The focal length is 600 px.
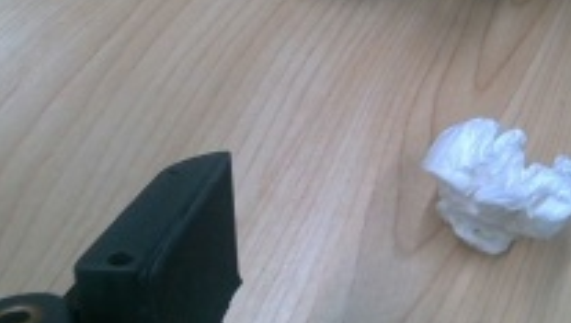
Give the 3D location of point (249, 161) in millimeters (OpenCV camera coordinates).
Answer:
(-10, 0, 178)

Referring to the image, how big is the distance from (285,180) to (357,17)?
0.250 feet

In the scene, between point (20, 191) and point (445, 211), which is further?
point (20, 191)

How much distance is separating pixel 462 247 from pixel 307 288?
0.043 metres

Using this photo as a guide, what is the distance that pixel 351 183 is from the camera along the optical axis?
0.171 m

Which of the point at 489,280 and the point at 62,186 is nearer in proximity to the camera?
the point at 489,280

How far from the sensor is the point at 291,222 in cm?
16.4

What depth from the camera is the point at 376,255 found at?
15.7 centimetres

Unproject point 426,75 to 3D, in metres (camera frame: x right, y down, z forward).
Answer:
(0.048, -0.029, 0.197)

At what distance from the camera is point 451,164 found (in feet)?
0.471

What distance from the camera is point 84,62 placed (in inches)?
8.05

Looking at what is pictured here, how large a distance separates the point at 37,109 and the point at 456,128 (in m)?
0.126

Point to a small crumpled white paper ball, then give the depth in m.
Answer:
[503,186], 0.136 m

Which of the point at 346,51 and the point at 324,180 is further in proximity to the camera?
the point at 346,51

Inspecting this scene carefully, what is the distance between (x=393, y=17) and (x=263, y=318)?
12.1cm

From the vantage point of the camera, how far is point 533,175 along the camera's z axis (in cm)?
13.5

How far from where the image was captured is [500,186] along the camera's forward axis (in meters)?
0.137

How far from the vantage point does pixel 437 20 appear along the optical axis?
214 mm
